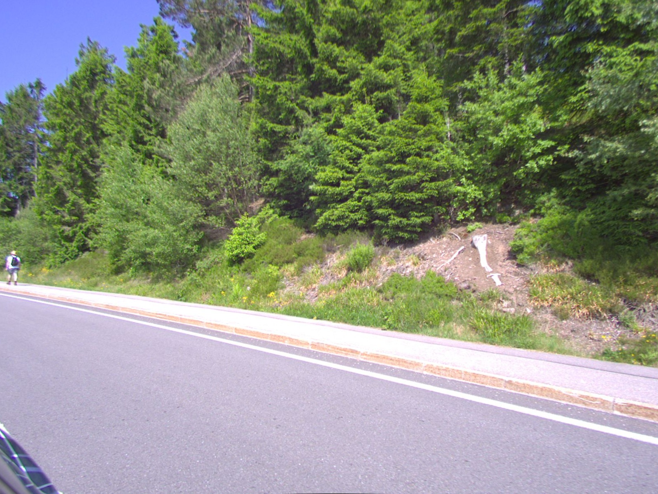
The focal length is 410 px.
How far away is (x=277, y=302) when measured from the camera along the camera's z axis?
10550mm

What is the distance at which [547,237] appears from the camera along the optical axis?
892cm

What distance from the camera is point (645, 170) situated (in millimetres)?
7949

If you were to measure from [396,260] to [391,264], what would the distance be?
18cm

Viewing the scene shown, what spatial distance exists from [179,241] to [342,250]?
7.75 metres

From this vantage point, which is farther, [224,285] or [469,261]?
[224,285]

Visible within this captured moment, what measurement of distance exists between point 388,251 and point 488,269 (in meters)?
2.72

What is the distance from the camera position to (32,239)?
3079 centimetres

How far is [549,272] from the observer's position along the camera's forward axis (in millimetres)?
8324

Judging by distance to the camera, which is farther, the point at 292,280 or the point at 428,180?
the point at 292,280

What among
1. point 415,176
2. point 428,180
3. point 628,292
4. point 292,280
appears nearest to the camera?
point 628,292

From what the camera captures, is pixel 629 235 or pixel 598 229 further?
pixel 598 229

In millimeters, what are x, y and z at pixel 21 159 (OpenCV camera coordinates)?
(-31712, -8756, 42953)

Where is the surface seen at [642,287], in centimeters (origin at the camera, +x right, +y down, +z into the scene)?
(527, 67, 679)

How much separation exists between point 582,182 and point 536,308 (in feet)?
13.1

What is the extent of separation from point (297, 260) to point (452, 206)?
479cm

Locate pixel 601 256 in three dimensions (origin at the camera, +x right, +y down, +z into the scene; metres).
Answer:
(5.31, 0.17, 7.89)

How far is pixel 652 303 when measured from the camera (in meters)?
6.63

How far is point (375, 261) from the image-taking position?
1070cm

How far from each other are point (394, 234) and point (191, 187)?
34.0 feet

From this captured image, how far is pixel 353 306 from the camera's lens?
30.7 feet

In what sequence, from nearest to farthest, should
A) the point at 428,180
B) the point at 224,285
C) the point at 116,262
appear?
the point at 428,180 → the point at 224,285 → the point at 116,262

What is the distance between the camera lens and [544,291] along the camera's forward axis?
7.71 m
